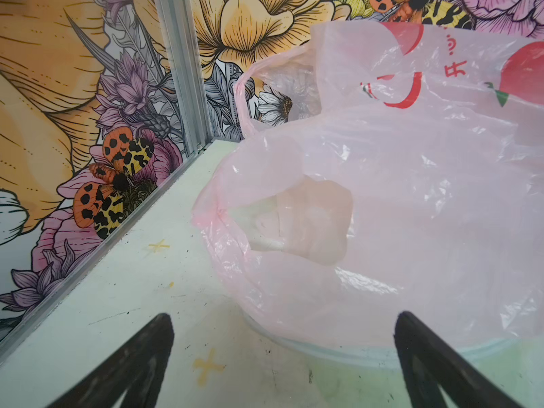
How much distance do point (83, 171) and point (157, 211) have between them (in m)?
0.09

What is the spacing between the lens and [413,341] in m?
0.08

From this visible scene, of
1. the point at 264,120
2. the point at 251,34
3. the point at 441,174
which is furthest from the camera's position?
the point at 264,120

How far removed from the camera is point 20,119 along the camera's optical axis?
0.732ft

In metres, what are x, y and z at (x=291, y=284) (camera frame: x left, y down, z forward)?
(-0.014, 0.052, 0.159)

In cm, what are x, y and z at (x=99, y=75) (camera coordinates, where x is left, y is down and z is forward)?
(21.0, -14.8, 28.9)

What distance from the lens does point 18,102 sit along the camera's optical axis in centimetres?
21.9

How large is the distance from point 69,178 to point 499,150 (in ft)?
1.39

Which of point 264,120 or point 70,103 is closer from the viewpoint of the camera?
point 70,103

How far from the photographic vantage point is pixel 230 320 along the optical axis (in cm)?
20.8

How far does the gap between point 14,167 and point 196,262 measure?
0.607ft

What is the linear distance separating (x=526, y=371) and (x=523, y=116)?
186 mm

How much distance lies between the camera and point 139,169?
378 millimetres

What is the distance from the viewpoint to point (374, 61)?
230mm

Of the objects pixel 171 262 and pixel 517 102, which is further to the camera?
pixel 171 262

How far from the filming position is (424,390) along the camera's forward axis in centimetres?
7.6

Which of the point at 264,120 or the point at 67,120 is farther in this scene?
the point at 264,120

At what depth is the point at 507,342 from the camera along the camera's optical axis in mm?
186

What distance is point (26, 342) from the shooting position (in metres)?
0.20

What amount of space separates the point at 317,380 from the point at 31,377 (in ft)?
0.69

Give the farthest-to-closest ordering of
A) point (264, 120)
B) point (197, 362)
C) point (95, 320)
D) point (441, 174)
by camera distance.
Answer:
point (264, 120), point (95, 320), point (197, 362), point (441, 174)

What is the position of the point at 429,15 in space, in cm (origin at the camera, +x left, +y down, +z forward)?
(-22.0, -24.5, 29.8)

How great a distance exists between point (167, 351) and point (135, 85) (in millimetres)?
365
